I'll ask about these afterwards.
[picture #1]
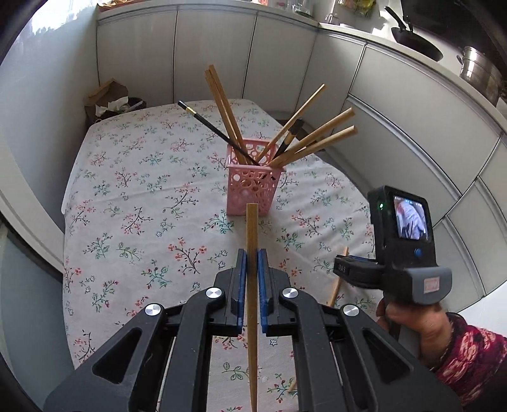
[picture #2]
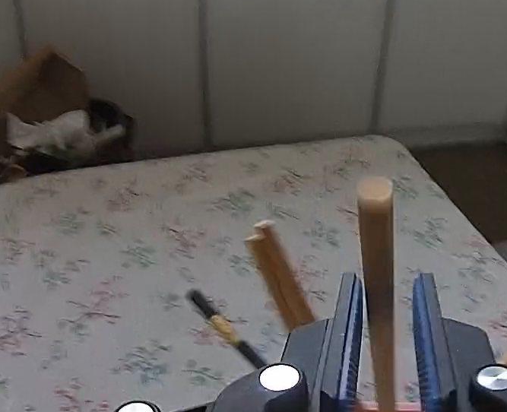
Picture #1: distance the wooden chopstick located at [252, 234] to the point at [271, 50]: 42.8 in.
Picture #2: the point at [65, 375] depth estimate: 14.1 in.
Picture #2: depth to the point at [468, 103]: 41.3 in.
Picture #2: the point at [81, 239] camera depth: 19.1 in.
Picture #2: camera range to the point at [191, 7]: 32.9 in.
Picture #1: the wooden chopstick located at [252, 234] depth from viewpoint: 4.7 in.
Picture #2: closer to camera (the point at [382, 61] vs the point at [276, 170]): The point at [276, 170].
